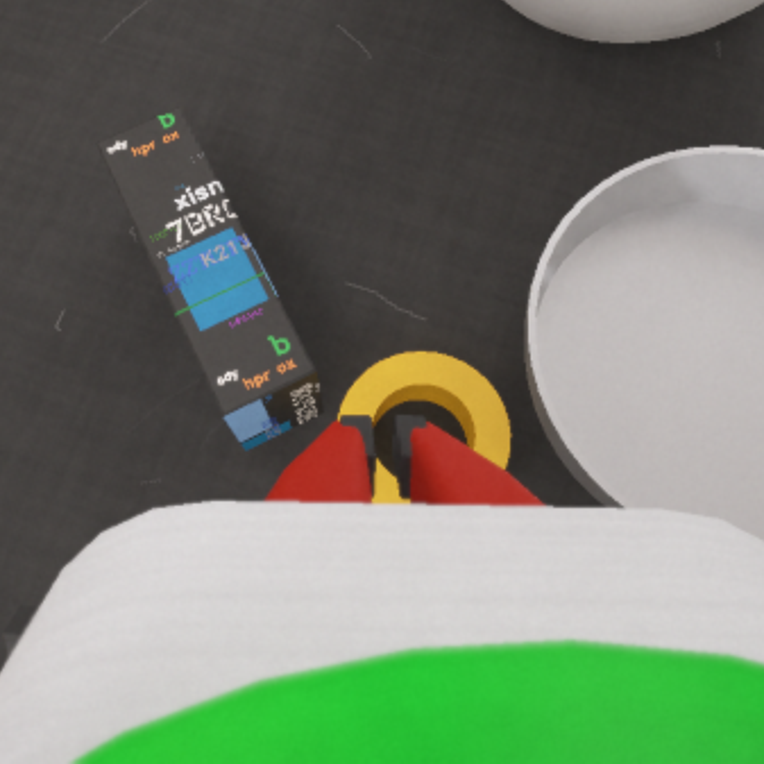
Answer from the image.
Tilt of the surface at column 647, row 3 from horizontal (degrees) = 82
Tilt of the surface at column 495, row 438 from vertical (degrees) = 90
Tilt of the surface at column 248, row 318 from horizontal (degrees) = 0
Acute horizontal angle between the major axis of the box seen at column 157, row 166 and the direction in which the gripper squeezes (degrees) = 63
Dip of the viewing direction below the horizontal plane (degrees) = 74
